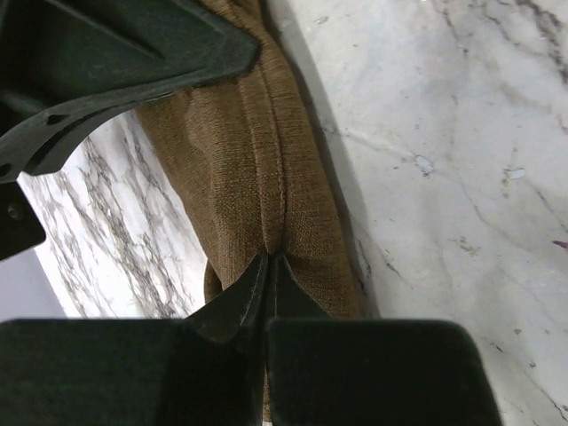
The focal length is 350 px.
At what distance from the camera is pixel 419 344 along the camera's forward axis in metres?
0.032

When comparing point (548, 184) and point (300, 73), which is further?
point (300, 73)

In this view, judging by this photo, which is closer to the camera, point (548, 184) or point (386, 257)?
point (548, 184)

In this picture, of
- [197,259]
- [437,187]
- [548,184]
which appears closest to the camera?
[548,184]

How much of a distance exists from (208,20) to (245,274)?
94 mm

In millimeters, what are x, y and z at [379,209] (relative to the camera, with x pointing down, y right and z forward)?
(-4, 41, 153)

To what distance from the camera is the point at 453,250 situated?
0.457 feet

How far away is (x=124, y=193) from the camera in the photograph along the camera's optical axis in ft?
0.956

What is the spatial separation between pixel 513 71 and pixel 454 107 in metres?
0.020

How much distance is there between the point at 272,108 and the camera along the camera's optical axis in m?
0.144

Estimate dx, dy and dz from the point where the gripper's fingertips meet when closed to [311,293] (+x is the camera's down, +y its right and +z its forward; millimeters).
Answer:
(14, 18, 2)

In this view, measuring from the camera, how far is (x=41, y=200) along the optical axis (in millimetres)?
432

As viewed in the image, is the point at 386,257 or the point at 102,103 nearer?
the point at 102,103

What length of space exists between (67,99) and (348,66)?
110mm

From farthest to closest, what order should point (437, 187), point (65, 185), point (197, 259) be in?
point (65, 185) > point (197, 259) > point (437, 187)

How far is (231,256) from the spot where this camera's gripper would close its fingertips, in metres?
0.017

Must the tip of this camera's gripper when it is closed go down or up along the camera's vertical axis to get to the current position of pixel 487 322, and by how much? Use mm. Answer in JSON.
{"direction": "down", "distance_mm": 24}

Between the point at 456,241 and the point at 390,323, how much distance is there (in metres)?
0.119

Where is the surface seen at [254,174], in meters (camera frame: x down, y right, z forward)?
(-0.018, -0.014, 0.149)

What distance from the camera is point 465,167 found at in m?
0.127

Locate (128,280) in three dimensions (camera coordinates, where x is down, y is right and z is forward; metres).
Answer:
(0.063, -0.159, 0.348)

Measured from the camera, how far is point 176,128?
19.5 centimetres

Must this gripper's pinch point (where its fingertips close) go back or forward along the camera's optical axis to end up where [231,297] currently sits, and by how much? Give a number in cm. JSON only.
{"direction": "back", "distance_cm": 5.4}

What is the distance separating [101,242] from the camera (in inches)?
14.10

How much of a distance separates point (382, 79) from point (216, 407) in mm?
125

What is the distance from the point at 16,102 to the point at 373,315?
0.574ft

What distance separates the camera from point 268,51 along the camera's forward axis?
0.460 ft
